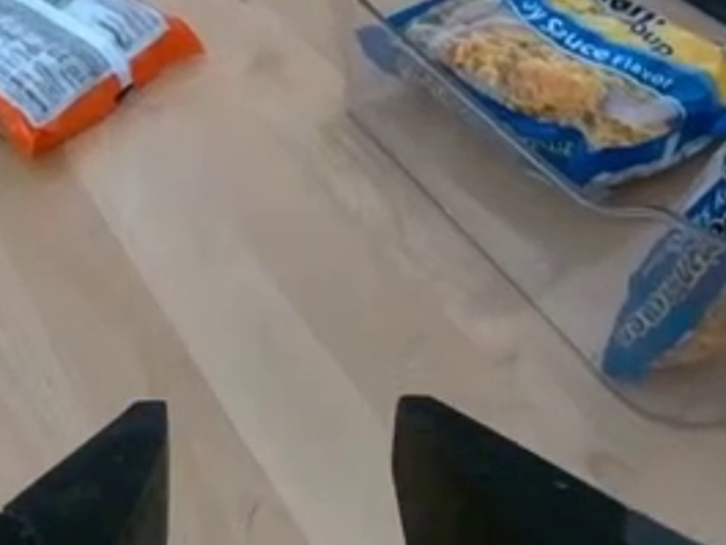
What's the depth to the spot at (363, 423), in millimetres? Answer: Approx. 327 millimetres.
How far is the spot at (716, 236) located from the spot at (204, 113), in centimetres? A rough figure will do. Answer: Approx. 25 centimetres.
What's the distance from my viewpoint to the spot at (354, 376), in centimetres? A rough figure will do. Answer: Approx. 34 centimetres.
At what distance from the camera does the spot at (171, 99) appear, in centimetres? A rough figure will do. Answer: Approx. 45 centimetres.
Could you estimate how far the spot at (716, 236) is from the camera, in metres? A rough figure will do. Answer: Approx. 0.26 metres.
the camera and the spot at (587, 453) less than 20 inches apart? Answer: Yes.
